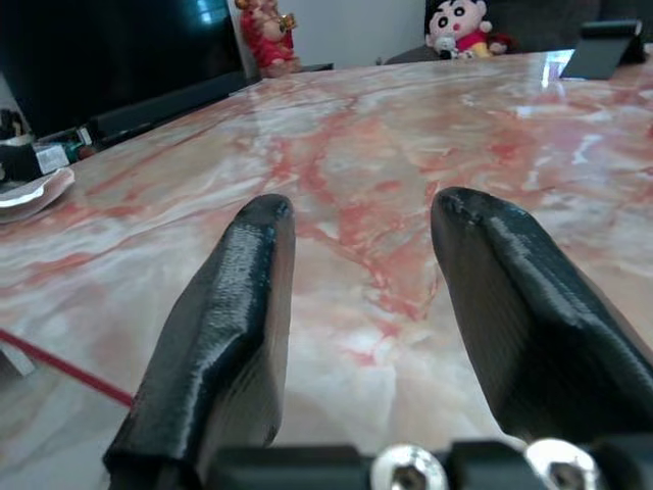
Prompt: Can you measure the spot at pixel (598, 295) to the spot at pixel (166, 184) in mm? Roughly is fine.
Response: 476 mm

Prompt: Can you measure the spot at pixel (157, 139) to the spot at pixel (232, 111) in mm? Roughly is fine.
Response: 148 mm

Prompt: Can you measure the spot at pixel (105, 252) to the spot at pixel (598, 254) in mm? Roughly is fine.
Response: 362 mm

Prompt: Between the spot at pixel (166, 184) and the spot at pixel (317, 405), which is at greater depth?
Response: The spot at pixel (166, 184)

